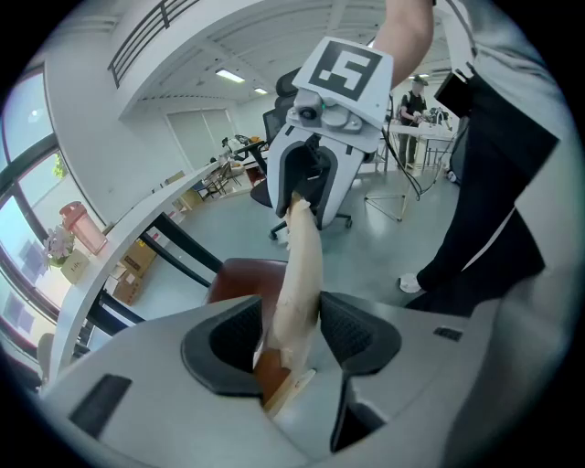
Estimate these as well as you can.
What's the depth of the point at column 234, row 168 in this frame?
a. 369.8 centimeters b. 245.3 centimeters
a
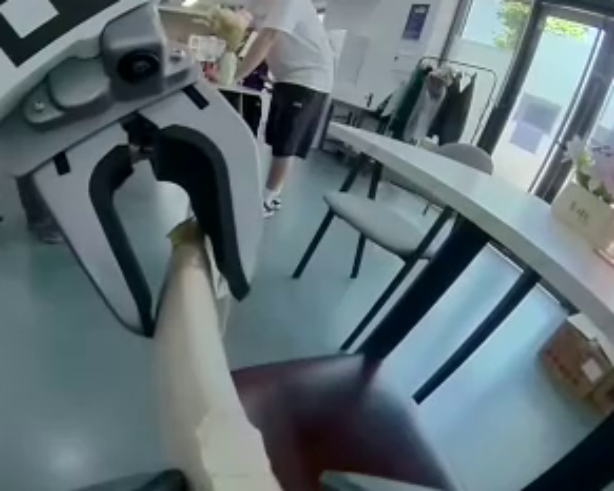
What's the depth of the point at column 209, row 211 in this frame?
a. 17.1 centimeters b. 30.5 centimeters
a
